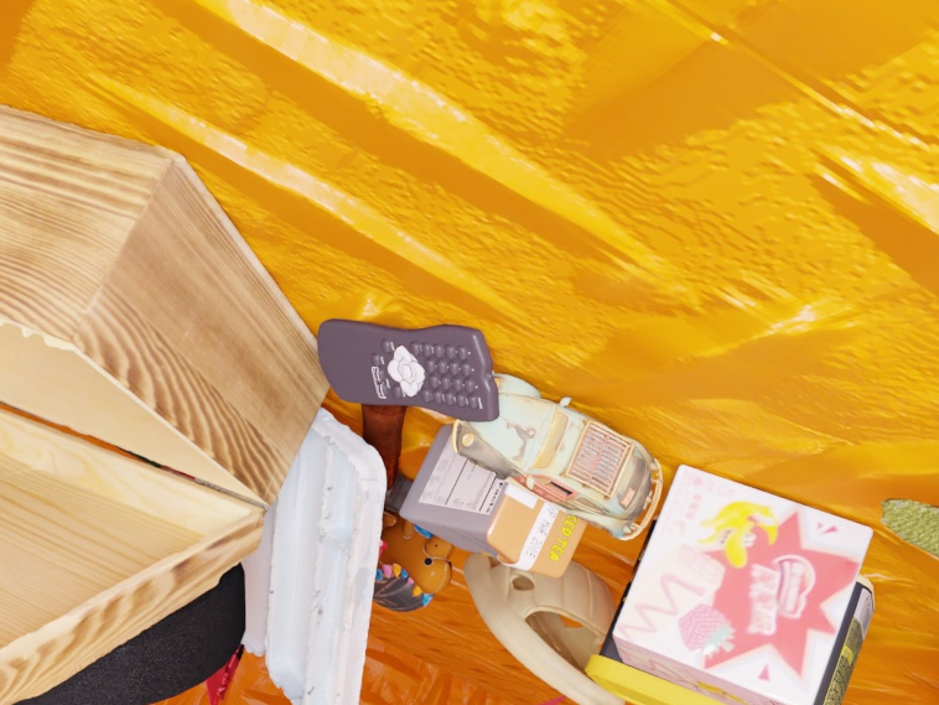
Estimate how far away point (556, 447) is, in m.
0.515
